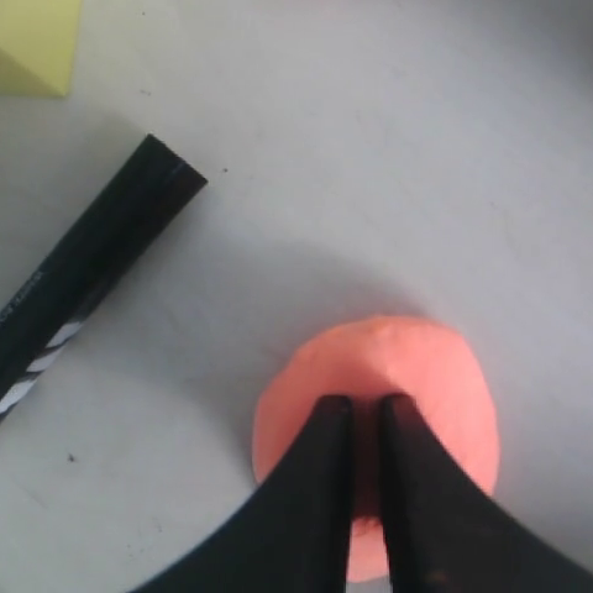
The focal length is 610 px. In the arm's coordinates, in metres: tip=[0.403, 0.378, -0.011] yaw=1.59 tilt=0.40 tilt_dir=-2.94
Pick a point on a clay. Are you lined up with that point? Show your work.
Clay: pixel (370, 358)
Where the gripper would land: (369, 443)
Offset right in the picture: about 0.000 m
Offset up in the picture: about 0.017 m
Picture right, in the arm's axes = (cos(yaw), sin(yaw)) = (cos(1.59), sin(1.59)) = (-0.019, 1.000)
Picture up, in the arm's axes = (-sin(yaw), cos(yaw)) = (-1.000, -0.019)
Move = offset right * picture right + offset up * picture up = 0.000 * (-0.019, 1.000) + 0.017 * (-1.000, -0.019) = (-0.017, 0.000) m
Target = tip + move = (0.403, 0.378) + (-0.017, 0.000) = (0.386, 0.378) m
Length of the move = sqrt((-0.017)^2 + 0.000^2) = 0.017 m
Lined up (within 0.02 m)? 0.017 < 0.02, so yes
